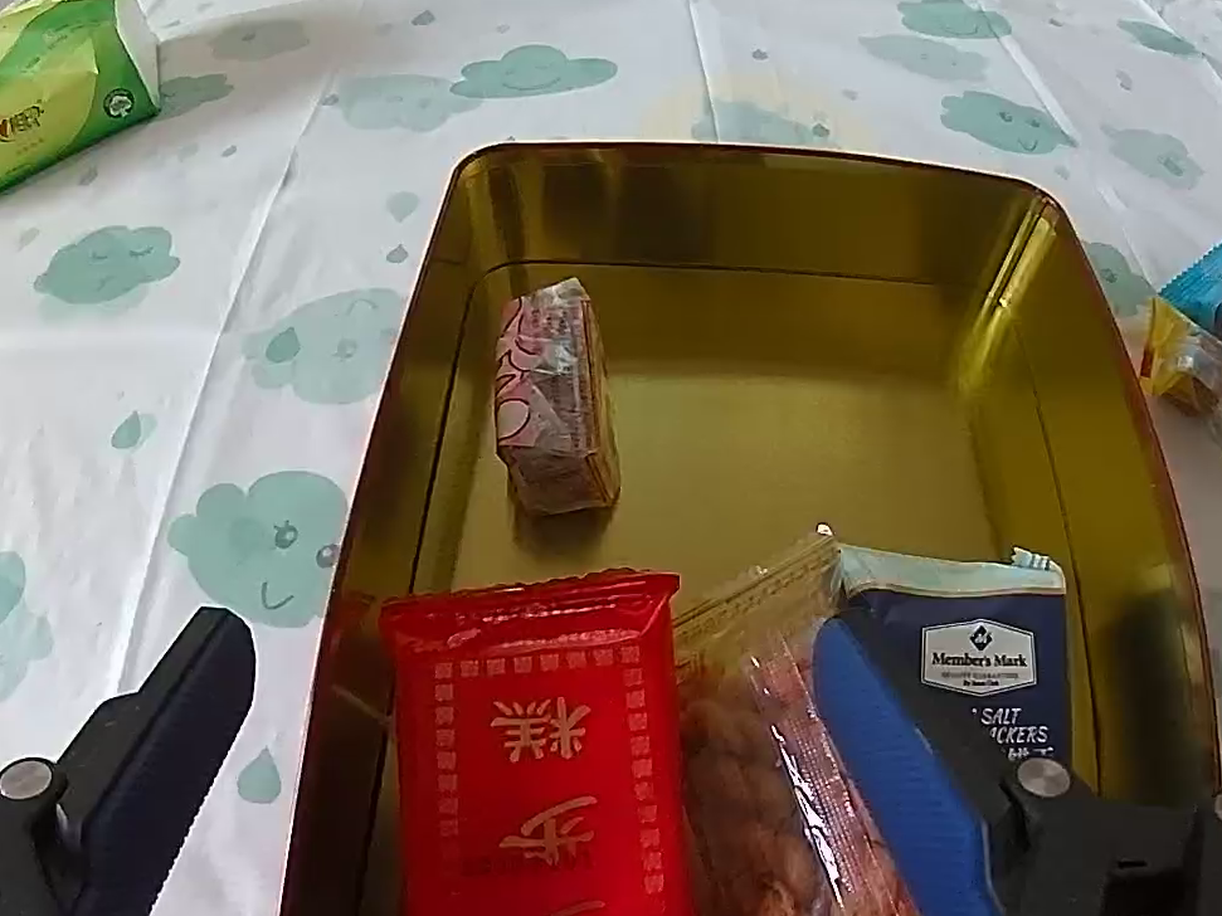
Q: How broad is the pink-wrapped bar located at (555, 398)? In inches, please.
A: 1.1 inches
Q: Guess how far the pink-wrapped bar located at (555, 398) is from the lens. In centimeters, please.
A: 17.6 centimeters
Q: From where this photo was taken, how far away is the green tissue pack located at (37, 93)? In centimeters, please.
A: 29.2 centimeters
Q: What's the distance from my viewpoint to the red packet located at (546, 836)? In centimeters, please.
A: 12.3 centimeters
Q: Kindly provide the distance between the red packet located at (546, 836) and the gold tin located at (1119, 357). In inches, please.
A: 6.6 inches
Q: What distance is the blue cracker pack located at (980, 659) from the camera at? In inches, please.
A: 5.7 inches
